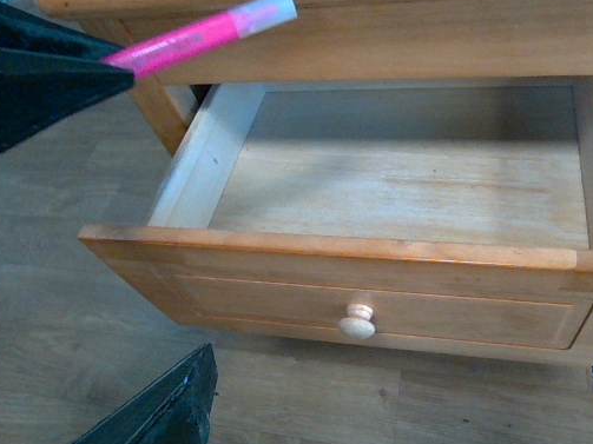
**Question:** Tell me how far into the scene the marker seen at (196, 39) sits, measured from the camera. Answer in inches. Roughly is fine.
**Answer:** About 9 inches from the camera.

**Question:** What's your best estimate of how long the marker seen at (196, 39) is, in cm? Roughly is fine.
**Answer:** Maybe 9 centimeters.

